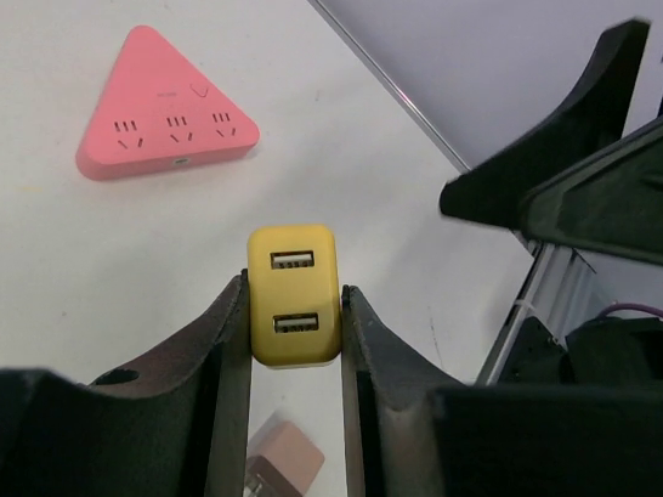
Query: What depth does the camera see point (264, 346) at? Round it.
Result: Approximately 13 cm.
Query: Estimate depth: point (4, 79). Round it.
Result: 35 cm from the camera.
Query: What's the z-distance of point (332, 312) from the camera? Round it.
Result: 13 cm from the camera.
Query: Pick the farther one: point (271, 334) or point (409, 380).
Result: Farther: point (271, 334)
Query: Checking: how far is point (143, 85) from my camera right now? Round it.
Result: Roughly 37 cm from the viewpoint.
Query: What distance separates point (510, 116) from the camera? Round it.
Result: The depth is 64 cm.
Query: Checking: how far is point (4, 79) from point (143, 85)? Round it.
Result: Approximately 10 cm.
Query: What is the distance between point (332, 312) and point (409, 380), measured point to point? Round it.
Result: Straight line: 6 cm.
